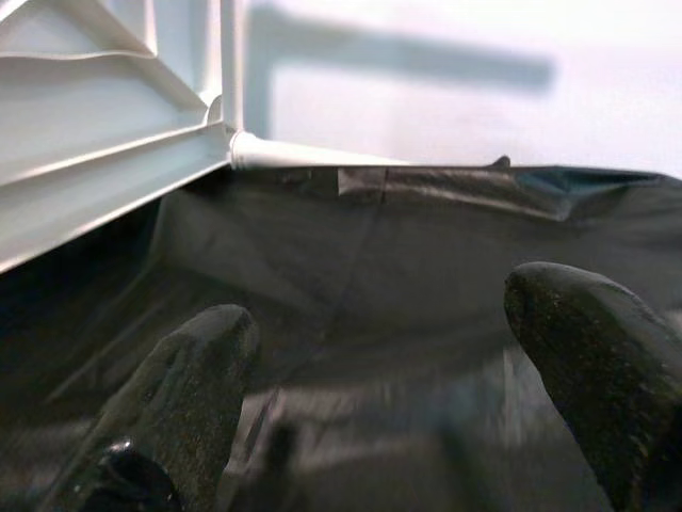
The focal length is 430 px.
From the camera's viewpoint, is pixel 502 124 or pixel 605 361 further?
pixel 502 124

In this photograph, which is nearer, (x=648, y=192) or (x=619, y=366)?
(x=619, y=366)

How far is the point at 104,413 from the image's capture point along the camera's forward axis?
0.06m

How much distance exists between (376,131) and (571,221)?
33.1 cm

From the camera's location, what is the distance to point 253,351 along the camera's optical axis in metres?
0.10

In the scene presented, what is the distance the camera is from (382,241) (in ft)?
1.20

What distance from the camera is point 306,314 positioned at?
0.25m

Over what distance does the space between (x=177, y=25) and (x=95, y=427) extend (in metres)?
0.41

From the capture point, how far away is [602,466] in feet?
0.23

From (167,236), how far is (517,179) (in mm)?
314

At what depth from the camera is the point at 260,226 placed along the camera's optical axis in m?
0.37

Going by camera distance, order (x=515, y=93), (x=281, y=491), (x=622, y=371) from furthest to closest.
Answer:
1. (x=515, y=93)
2. (x=281, y=491)
3. (x=622, y=371)

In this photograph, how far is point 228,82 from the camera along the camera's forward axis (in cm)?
48.2

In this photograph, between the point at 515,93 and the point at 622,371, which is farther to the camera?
the point at 515,93

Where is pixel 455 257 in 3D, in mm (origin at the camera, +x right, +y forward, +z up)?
(90, 347, -4)

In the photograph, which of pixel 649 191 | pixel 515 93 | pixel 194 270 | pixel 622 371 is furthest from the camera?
pixel 515 93

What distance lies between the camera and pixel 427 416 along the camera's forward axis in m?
0.18

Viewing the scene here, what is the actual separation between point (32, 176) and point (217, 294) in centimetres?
14.8

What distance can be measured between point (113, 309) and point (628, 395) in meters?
0.24

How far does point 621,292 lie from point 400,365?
146mm

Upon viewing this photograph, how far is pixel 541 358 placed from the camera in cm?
8.8

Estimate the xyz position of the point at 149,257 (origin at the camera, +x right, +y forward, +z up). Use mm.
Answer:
(-131, 294, -4)

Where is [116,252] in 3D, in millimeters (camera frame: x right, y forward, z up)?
(-154, 296, 0)
